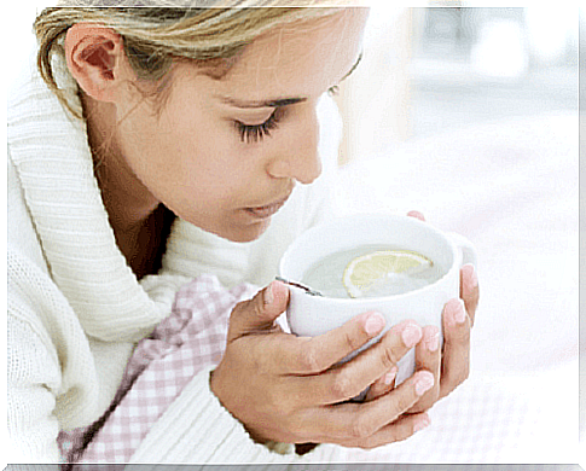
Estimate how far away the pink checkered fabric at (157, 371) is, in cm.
97.7
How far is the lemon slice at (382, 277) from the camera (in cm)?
87.9
